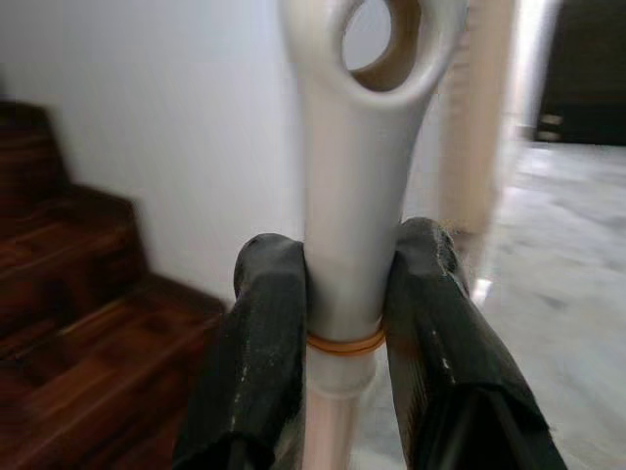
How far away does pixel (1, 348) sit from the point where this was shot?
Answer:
734 mm.
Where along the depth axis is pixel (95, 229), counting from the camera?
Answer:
821 mm.
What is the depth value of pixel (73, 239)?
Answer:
794 mm.
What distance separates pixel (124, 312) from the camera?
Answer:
825 mm.
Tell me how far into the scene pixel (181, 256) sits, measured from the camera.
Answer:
750 mm.
